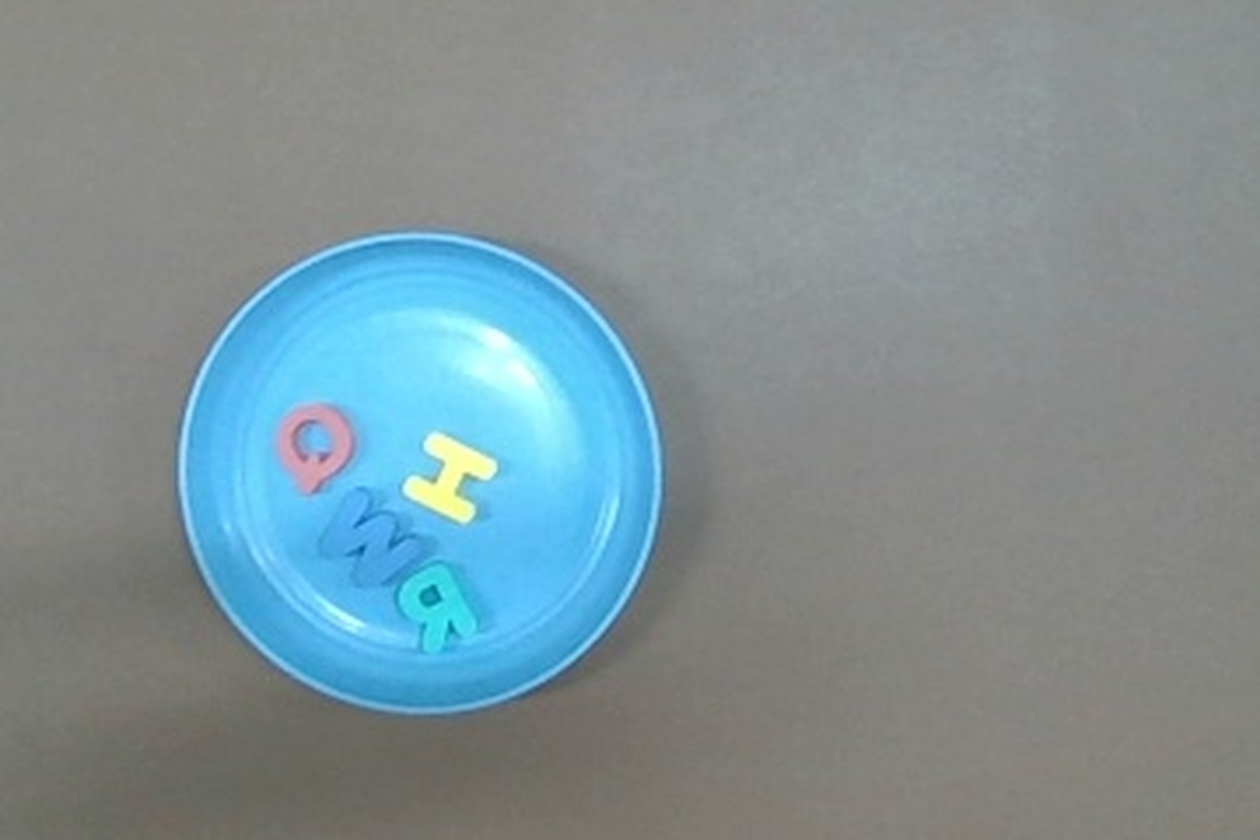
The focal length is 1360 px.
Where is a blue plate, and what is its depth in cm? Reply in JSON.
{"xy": [418, 428], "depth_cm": 57.2}
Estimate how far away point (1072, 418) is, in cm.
56.5
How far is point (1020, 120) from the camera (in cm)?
55.7
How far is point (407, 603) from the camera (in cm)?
57.3
